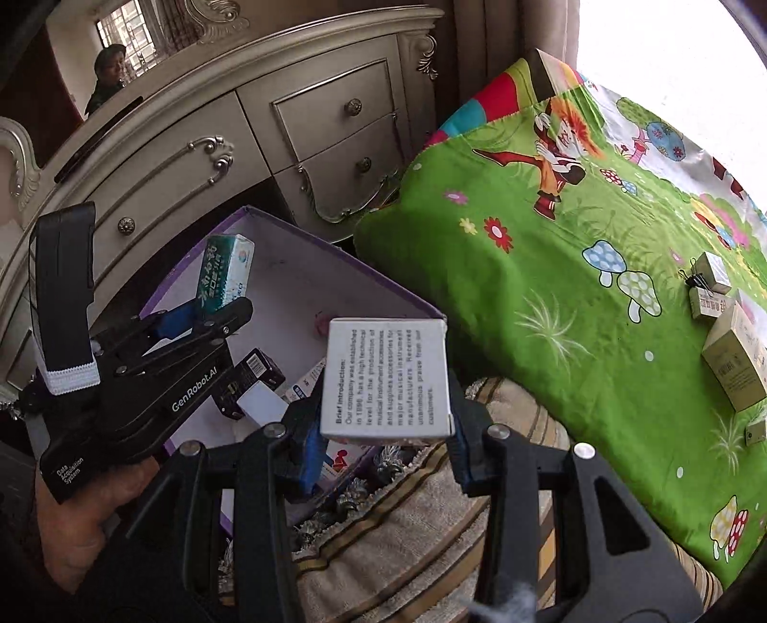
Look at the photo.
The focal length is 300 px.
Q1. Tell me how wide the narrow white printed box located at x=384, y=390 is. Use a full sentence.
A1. The narrow white printed box located at x=384, y=390 is roughly 40mm across.

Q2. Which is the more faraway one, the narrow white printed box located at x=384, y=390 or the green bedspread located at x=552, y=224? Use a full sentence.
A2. As for the narrow white printed box located at x=384, y=390 and the green bedspread, the farther away is the green bedspread.

